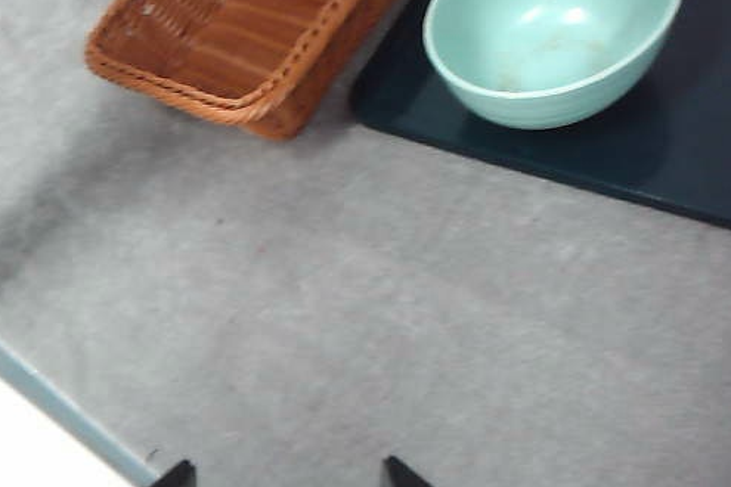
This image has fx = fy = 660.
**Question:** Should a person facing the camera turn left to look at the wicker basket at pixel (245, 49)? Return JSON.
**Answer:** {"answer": "no"}

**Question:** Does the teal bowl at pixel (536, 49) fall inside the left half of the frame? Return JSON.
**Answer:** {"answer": "no"}

